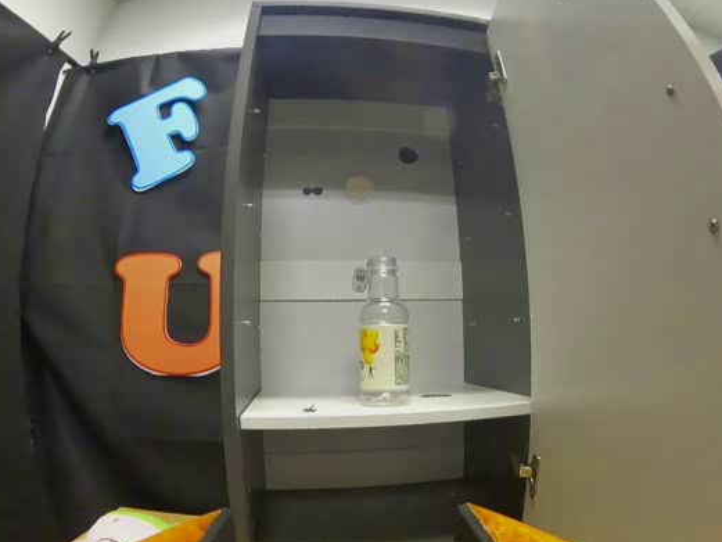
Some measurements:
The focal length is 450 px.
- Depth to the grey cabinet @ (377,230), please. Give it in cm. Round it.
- Depth: 75 cm.
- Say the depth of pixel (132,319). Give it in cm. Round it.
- Its depth is about 85 cm.
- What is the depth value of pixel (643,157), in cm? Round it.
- Close to 29 cm.
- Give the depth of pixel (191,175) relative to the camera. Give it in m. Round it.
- 0.96 m, roughly.
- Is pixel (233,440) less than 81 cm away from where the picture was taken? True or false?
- True.
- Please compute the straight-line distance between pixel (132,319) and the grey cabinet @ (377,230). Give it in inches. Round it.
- roughly 22 in
